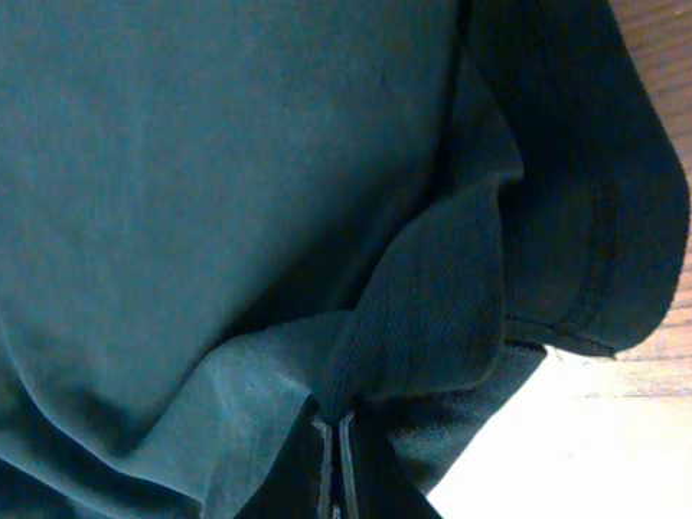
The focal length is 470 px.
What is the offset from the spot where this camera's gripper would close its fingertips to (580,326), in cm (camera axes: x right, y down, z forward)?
(7.0, -1.5, 4.0)

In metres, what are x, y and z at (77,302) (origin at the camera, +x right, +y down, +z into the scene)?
(-0.121, 0.019, 0.207)

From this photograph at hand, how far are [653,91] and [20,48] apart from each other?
221mm

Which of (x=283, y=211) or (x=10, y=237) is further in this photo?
(x=10, y=237)

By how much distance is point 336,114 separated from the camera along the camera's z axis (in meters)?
0.145

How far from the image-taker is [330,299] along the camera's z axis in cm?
16.7

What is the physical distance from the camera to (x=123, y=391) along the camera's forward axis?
0.210m

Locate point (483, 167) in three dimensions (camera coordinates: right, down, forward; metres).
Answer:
(0.040, -0.027, 0.138)

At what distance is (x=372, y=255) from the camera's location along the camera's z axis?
0.157 metres

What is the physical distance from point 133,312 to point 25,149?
0.276ft

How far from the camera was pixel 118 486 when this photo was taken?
22.7 centimetres

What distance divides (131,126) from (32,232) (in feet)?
0.260

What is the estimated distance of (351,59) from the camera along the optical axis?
14.0 cm

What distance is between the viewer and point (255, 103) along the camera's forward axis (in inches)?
6.04

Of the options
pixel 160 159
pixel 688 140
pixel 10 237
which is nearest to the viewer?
pixel 688 140

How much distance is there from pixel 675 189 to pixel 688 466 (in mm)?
87

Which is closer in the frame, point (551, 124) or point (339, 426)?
point (339, 426)

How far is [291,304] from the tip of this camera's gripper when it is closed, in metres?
0.080

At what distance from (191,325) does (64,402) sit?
0.092 m

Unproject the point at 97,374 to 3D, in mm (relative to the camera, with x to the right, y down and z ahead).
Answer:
(-116, 53, 214)

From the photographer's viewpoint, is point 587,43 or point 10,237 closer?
point 587,43

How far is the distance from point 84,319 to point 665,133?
22.7 cm

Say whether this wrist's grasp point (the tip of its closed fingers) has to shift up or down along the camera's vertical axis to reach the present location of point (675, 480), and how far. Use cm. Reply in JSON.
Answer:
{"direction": "down", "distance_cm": 3.5}

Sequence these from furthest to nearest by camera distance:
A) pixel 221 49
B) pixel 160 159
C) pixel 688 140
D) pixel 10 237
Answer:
1. pixel 10 237
2. pixel 160 159
3. pixel 221 49
4. pixel 688 140

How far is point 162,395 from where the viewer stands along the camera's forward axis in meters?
0.202

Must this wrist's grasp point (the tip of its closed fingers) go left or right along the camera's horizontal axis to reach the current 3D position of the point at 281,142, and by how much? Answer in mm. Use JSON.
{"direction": "left", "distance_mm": 18}

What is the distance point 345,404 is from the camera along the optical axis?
0.087 m
